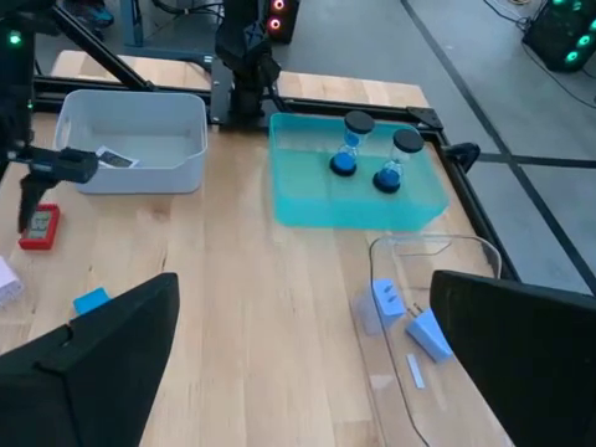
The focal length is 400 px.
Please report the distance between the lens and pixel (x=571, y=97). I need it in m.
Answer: 2.93 m.
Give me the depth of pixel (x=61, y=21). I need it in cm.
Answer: 53 cm.
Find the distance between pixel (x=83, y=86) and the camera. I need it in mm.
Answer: 651 mm.
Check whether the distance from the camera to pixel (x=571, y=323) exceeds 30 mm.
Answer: Yes.
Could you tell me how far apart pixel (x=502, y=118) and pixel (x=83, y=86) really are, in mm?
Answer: 2546 mm.
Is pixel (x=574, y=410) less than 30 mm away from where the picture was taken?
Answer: No.
